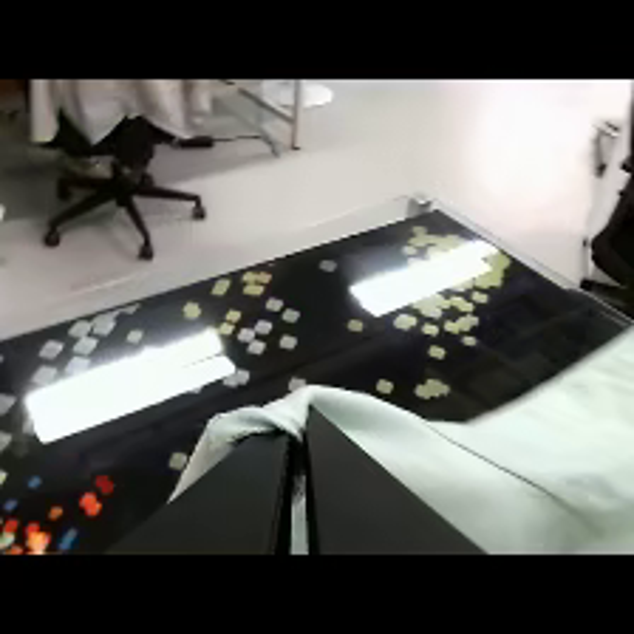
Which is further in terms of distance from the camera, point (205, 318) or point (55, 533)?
point (205, 318)

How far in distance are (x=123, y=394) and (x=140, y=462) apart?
122mm

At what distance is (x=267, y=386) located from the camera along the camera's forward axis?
3.233ft

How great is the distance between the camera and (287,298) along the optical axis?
114.7 centimetres

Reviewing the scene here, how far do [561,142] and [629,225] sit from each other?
117.6cm

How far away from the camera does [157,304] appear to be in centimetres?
110.3

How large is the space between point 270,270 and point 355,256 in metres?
0.168

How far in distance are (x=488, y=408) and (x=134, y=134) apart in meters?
1.136

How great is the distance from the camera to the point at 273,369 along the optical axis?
3.324ft

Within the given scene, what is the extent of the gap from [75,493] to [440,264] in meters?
0.767

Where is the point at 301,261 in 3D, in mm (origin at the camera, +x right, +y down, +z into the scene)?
(11, -121, 1235)

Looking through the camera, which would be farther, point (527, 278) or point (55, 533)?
point (527, 278)

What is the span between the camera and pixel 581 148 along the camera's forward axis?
8.709 feet

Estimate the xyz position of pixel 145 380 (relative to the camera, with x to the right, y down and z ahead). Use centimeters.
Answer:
(-21.4, 7.5, 97.0)

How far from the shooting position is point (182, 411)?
36.70 inches

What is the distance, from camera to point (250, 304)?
1.125m

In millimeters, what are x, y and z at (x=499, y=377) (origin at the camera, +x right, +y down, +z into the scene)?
(314, 77, 1048)

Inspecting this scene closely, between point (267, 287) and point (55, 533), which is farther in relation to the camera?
point (267, 287)

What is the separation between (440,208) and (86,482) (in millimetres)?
931

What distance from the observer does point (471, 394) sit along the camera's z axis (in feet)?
3.326

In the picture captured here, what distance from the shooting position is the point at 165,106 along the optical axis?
1.602 m
